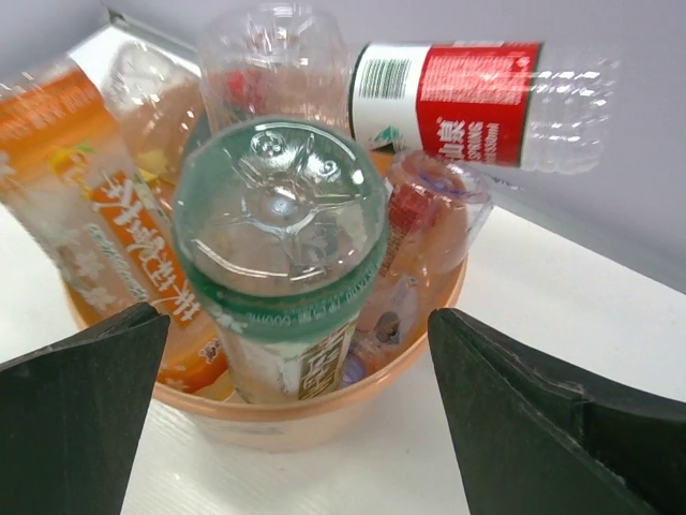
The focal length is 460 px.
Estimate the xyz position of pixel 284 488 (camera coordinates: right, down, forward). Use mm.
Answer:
(-52, 204, 404)

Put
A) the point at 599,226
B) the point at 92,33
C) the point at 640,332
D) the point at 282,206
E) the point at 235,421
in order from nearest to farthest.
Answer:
the point at 282,206 < the point at 235,421 < the point at 640,332 < the point at 599,226 < the point at 92,33

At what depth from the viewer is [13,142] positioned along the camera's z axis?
0.549ft

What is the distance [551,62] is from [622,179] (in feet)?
1.22

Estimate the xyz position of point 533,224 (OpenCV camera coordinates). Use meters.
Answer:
(0.231, -0.040, 0.584)

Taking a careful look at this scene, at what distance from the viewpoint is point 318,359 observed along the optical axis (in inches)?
7.13

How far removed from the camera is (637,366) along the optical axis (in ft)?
1.64

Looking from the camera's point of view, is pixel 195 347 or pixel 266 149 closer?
pixel 266 149

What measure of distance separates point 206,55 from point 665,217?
545 millimetres

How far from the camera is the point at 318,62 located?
179 mm

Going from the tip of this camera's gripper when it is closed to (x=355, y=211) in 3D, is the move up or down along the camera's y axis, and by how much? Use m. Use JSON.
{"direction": "up", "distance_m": 0.030}

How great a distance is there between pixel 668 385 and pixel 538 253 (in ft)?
0.59

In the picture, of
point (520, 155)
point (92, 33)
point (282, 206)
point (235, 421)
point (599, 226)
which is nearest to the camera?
point (282, 206)

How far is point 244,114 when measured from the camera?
18.1cm

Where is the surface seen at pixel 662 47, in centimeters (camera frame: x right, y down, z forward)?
(27.4, -18.1, 41.9)

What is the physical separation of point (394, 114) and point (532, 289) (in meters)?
0.36

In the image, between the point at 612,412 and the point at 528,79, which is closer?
the point at 612,412

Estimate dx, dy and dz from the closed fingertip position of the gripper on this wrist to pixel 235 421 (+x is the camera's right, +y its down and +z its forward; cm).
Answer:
(-3.4, 5.8, 6.1)

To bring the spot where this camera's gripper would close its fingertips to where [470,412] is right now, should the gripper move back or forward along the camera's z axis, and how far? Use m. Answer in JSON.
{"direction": "back", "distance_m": 0.032}

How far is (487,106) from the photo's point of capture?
8.93 inches

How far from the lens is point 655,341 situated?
20.32 inches

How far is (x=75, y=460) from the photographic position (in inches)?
3.47

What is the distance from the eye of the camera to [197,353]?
0.24 meters

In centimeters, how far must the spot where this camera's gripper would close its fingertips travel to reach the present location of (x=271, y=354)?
1.8

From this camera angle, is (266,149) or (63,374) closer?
(63,374)

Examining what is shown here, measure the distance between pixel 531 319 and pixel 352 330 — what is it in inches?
15.46
